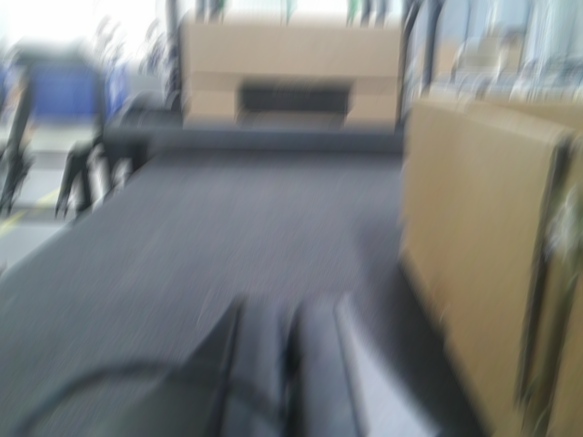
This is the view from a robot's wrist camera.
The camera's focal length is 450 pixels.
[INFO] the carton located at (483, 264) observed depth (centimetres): 29
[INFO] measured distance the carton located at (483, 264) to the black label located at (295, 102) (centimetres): 73
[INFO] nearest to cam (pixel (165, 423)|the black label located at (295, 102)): pixel (165, 423)
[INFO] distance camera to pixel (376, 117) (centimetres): 99
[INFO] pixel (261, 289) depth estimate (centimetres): 46
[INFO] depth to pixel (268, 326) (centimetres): 9
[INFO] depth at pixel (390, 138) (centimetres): 97
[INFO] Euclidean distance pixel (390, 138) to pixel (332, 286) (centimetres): 58
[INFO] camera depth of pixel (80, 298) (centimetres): 44
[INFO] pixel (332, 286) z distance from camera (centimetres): 47
